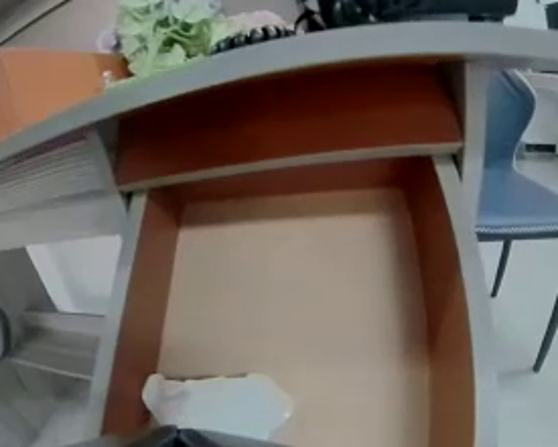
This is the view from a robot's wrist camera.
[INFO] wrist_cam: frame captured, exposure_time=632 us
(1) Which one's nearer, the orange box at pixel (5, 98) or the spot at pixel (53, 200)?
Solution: Looking at the orange box at pixel (5, 98) and the spot at pixel (53, 200), the camera sits closer to the orange box at pixel (5, 98).
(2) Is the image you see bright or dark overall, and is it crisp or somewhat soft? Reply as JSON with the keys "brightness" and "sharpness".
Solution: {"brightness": "bright", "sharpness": "somewhat soft"}
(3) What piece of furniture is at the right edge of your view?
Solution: A blue chair
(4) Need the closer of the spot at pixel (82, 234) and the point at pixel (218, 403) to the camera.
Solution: Weighing the spot at pixel (82, 234) against the point at pixel (218, 403) for camera distance, the nearer is the point at pixel (218, 403).
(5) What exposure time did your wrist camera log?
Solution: The logged exposure time was 632 us.
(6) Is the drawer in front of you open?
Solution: Yes, the drawer is pulled open.
